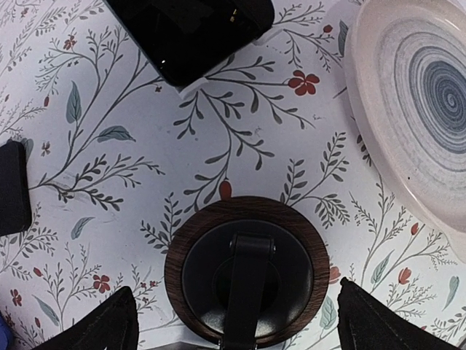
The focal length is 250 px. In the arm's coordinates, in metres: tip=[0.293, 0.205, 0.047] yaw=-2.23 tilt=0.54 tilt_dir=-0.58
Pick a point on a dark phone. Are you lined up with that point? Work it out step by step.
Dark phone: at (186, 36)
Going straight down, the gripper lands at: (238, 288)
Error right in the image ~ -0.020 m
Error up in the image ~ 0.114 m
Image right, in the arm's axes = (cos(yaw), sin(yaw)) = (cos(-2.23), sin(-2.23)) = (-0.612, -0.790)
Image up, in the arm's axes = (-sin(yaw), cos(yaw)) = (0.790, -0.612)
Move = error right * image right + error up * image up = -0.020 * (-0.612, -0.790) + 0.114 * (0.790, -0.612) = (0.102, -0.054) m
New position = tip + move = (0.293, 0.205) + (0.102, -0.054) = (0.395, 0.151) m
Length of the move = sqrt(0.102**2 + (-0.054)**2) = 0.115 m
Lined up (within 0.02 m)? 0.115 >= 0.02, so no
